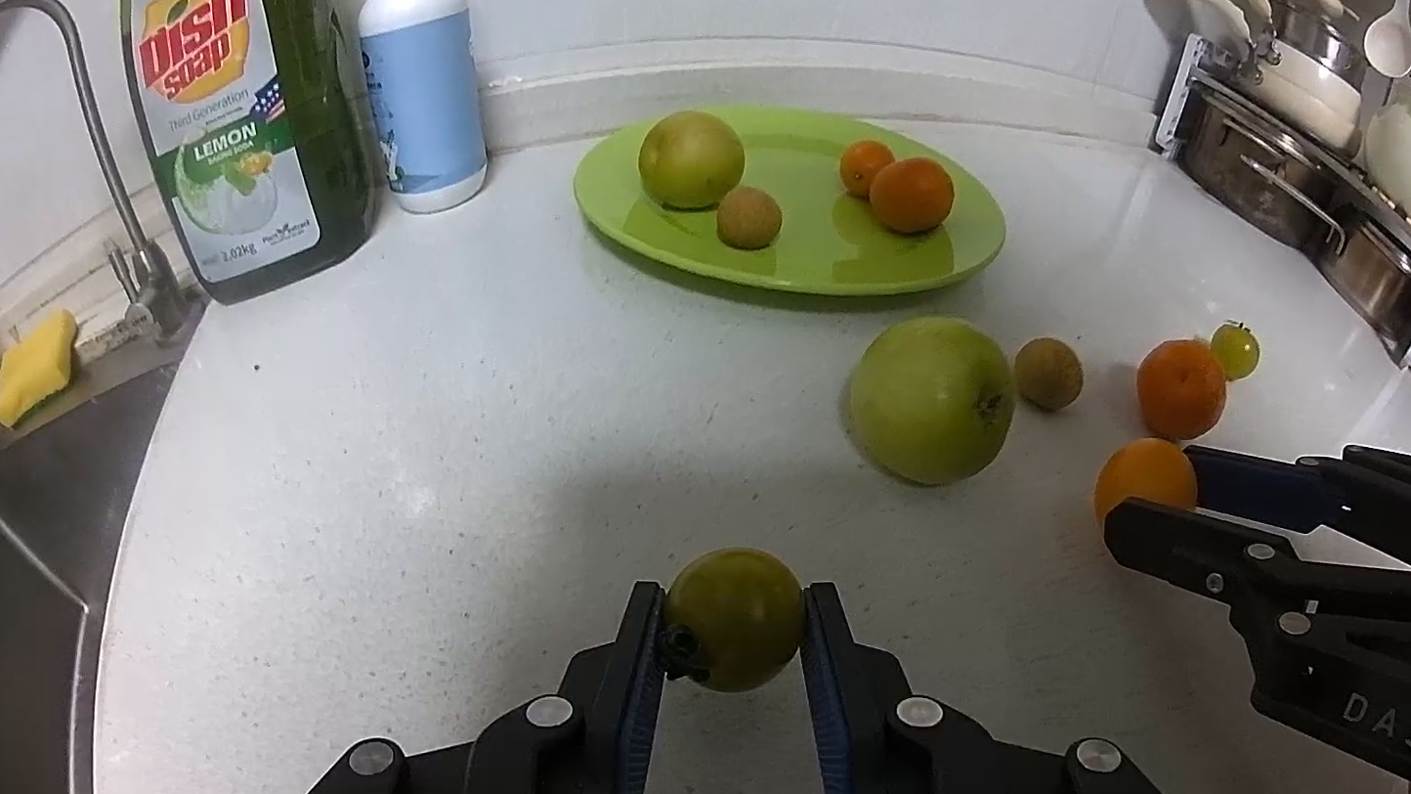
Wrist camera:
If you cropped rows off the bottom of the photo one at a time, which of the white pump bottle seen at (421, 76) or the small green fruit seen at (737, 625) would disappear first?
A) the small green fruit
B) the white pump bottle
-> A
Packing a shelf left to right in the order shown in the photo, does the white pump bottle seen at (421, 76) go in before or after the small green fruit seen at (737, 625)?
A) after
B) before
-> B
With sorted(objs, key=lambda o: o.x), would the white pump bottle seen at (421, 76) appear before or after a detection at the image's centre column?
A) after
B) before
-> B
